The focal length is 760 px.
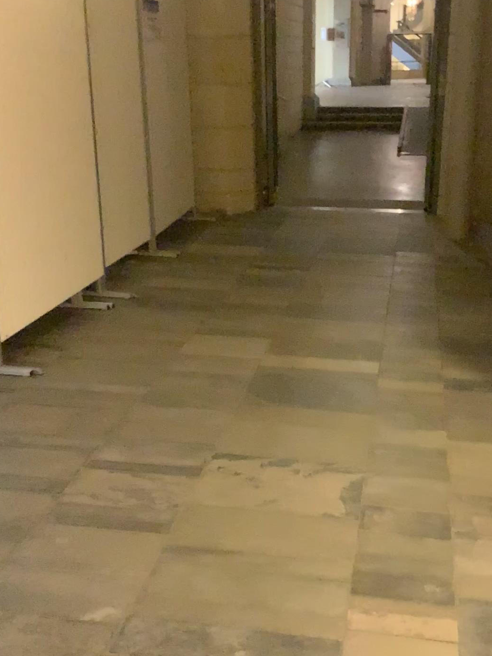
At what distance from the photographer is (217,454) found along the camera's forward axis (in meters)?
2.98

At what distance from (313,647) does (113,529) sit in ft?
2.67

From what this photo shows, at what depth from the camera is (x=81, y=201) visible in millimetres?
4523

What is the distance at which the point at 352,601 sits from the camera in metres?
2.19

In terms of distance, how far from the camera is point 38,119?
3.92 metres

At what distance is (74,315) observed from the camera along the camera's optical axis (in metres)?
4.49

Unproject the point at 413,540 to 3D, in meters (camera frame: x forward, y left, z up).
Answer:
(2.44, -0.53, -0.67)

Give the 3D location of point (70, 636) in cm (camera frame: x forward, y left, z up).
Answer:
(210, 46, -82)

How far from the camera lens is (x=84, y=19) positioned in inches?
171

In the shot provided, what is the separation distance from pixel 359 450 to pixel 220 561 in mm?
834

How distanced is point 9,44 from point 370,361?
7.67 feet

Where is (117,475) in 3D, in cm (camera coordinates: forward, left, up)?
(285, 47, -54)

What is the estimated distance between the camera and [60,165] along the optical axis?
420 cm

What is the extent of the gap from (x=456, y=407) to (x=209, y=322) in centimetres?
159

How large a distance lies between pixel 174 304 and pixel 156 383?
1.12 m

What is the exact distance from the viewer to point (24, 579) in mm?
2333

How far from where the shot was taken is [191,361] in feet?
12.6
